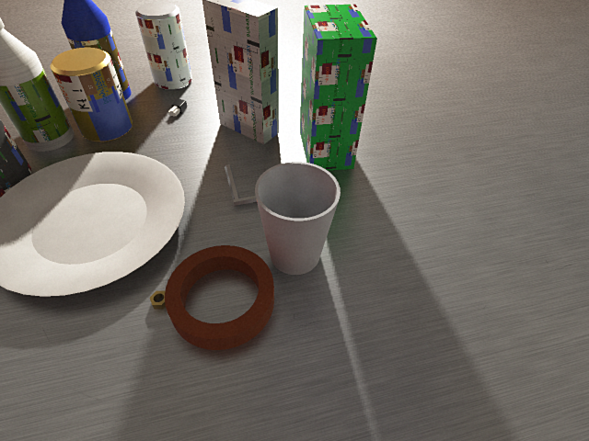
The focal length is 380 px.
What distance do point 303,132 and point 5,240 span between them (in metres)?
0.386

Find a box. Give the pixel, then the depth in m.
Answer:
[334, 83], 0.433 m

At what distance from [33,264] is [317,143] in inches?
13.85

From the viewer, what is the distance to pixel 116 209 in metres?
0.470

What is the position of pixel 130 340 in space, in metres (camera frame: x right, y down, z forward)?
(-0.156, 0.114, 0.363)

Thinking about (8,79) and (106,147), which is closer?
(8,79)

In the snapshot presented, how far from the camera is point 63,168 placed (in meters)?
0.500

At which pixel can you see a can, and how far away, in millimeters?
[165, 44], 601 millimeters

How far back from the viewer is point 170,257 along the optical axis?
428 millimetres

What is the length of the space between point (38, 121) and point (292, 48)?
48.6cm

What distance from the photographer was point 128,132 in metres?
0.580

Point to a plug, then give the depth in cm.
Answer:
[178, 107], 61.0 cm

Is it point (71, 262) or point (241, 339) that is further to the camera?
point (71, 262)

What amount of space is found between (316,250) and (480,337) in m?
0.181

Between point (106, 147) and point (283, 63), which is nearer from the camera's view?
point (106, 147)

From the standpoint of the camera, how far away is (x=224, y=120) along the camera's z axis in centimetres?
58.9

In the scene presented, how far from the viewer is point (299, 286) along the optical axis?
407mm

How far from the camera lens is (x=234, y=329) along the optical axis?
34.7 centimetres

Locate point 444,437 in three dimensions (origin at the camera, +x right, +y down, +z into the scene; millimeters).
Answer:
(123, 178, 314)

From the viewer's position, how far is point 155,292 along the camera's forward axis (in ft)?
1.273
